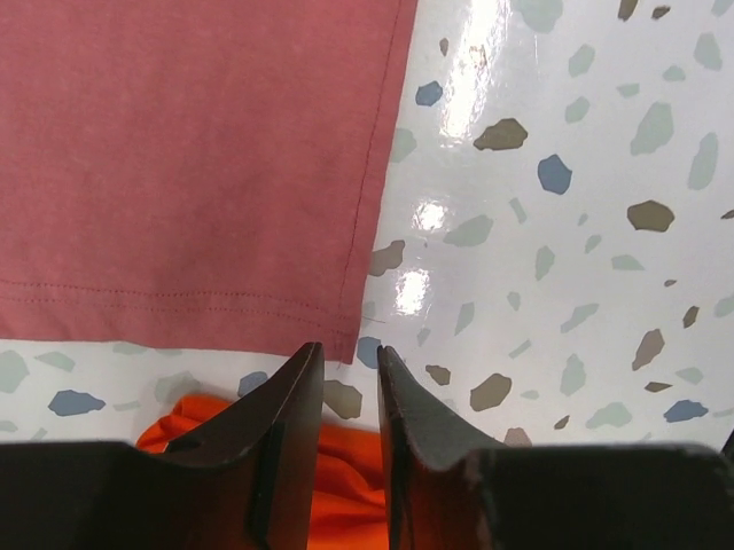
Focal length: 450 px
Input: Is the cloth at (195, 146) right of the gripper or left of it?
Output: left
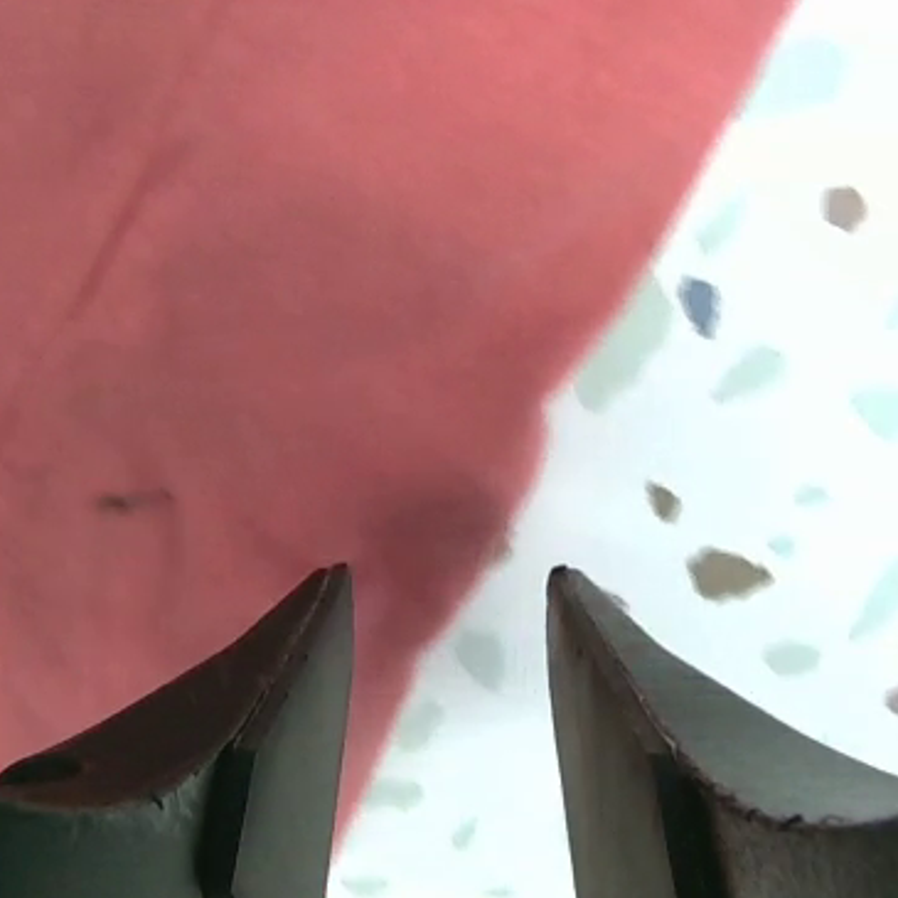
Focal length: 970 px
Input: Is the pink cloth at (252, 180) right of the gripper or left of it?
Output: left
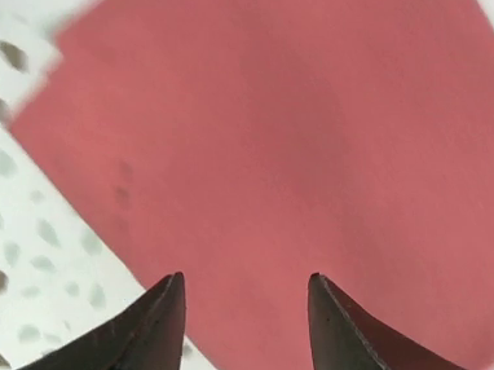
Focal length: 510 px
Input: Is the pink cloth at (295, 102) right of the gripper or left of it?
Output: right
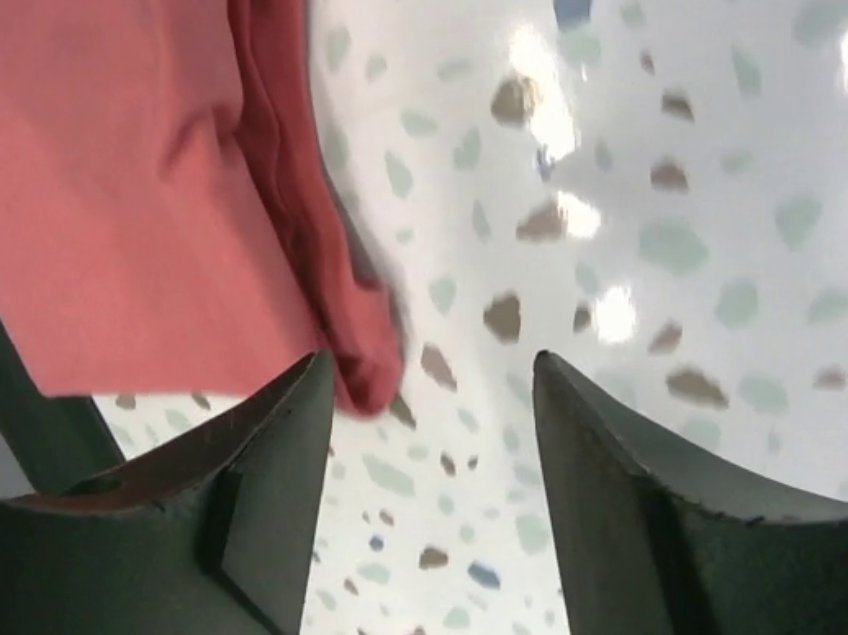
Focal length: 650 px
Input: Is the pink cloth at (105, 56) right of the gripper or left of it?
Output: left
